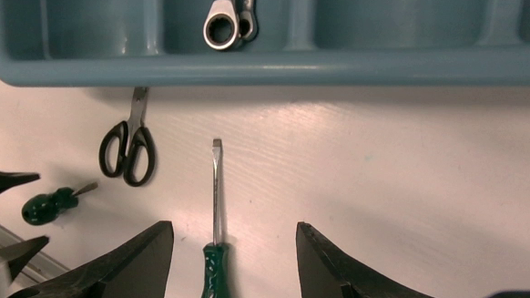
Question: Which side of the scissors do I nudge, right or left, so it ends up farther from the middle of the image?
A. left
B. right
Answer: B

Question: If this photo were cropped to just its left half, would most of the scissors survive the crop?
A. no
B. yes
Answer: B

